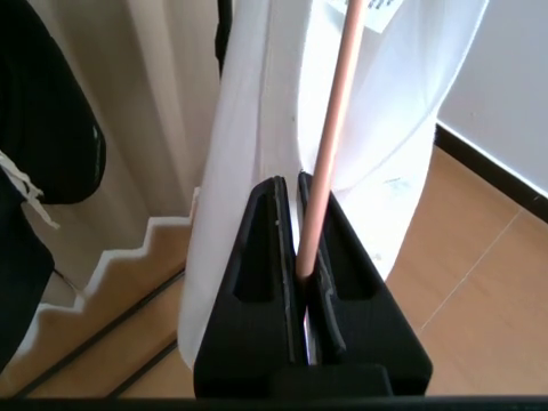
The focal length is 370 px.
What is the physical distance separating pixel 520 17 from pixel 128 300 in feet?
4.544

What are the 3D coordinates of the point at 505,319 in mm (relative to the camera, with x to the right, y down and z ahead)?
(684, 337, 1106)

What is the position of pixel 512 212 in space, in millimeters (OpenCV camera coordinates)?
(838, 26, 1319)

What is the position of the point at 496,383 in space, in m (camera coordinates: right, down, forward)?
(0.599, 0.480, 1.006)

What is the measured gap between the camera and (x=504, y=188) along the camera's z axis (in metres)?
1.339

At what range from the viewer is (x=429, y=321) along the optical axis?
1.100 meters

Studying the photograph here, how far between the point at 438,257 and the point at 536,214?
0.403 metres

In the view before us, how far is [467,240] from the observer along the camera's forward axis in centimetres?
125.5

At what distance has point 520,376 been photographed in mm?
1016

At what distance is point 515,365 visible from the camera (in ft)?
3.382

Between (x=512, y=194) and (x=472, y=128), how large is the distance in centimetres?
27.5

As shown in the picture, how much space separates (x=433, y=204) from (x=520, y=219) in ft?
0.970

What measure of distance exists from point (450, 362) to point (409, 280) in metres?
0.254

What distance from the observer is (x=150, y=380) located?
0.981 metres

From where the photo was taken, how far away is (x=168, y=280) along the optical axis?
1129mm

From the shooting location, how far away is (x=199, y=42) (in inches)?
30.21

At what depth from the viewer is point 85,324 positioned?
3.440ft

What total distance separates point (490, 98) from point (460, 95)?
0.338ft
